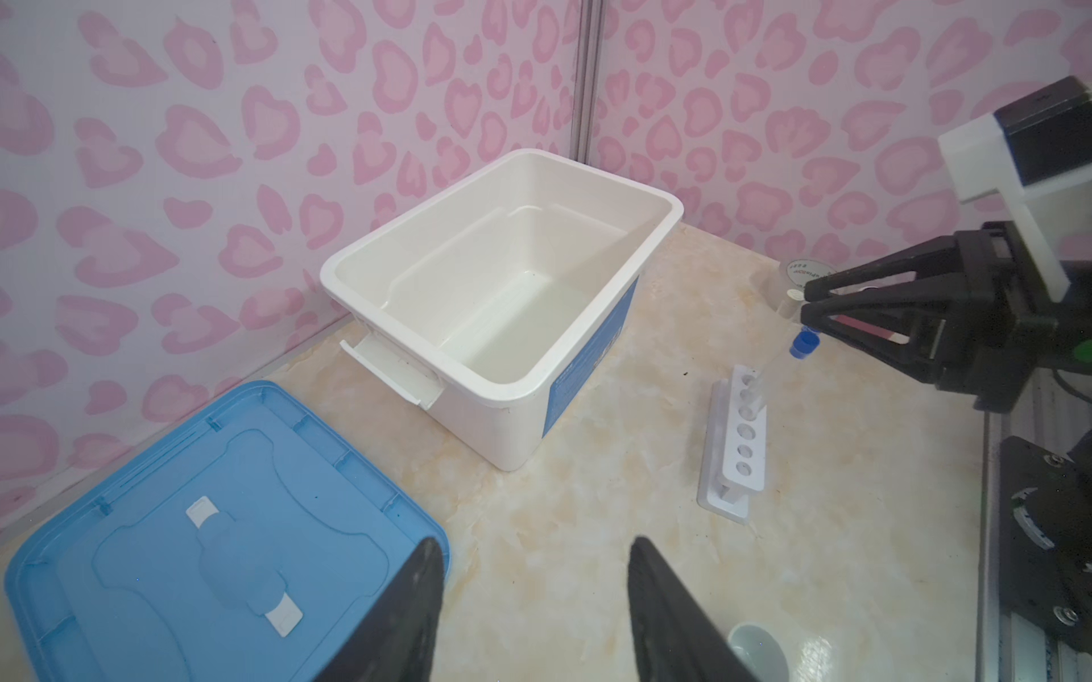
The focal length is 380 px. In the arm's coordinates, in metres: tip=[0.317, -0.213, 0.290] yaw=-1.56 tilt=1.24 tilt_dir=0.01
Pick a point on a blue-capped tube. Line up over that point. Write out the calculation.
Blue-capped tube: at (803, 344)
Spot straight below the gripper: (525, 679)
Error right in the image ≈ 0.223 m
Error up in the image ≈ 0.181 m
Image right, in the arm's axes = (cos(yaw), sin(yaw)) = (cos(-1.56), sin(-1.56)) = (0.011, -1.000)
Image up, in the arm's axes = (-sin(yaw), cos(yaw)) = (1.000, 0.011)
Move = error right * image right + error up * image up = 0.223 * (0.011, -1.000) + 0.181 * (1.000, 0.011) = (0.183, -0.221) m
Target = tip + move = (0.317, -0.213) + (0.183, -0.221) = (0.500, -0.434) m
Length of the move = sqrt(0.183^2 + (-0.221)^2) = 0.287 m
Lined up to begin with (within 0.02 m)? 0.287 >= 0.02, so no
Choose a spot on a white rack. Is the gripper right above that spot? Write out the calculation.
White rack: at (735, 449)
Spot straight below the gripper: (525, 679)
Error right in the image ≈ 0.203 m
Error up in the image ≈ 0.156 m
Image right, in the arm's axes = (cos(yaw), sin(yaw)) = (cos(-1.56), sin(-1.56)) = (0.011, -1.000)
Image up, in the arm's axes = (-sin(yaw), cos(yaw)) = (1.000, 0.011)
Move = error right * image right + error up * image up = 0.203 * (0.011, -1.000) + 0.156 * (1.000, 0.011) = (0.158, -0.201) m
Target = tip + move = (0.317, -0.213) + (0.158, -0.201) = (0.475, -0.414) m
Length of the move = sqrt(0.158^2 + (-0.201)^2) = 0.256 m
Lined up (within 0.02 m)? 0.256 >= 0.02, so no
